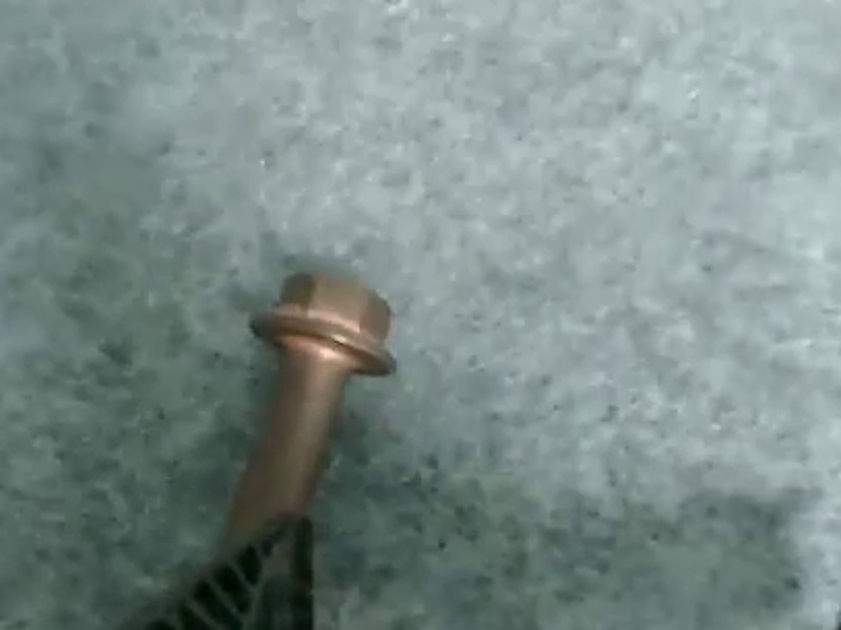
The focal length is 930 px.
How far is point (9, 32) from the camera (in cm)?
15.2
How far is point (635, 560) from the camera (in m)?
0.126
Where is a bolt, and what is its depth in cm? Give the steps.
Location: (302, 418)
Endpoints: (301, 518), (332, 274)
Span in pixels = sqrt((332 - 301)^2 + (518 - 274)^2) = 246 px
Physical span: about 3.4 cm
Distance from the camera = focal length * physical span / span in pixels = 930 * 3.4 / 246 = 12.9 cm
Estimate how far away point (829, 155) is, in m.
0.143
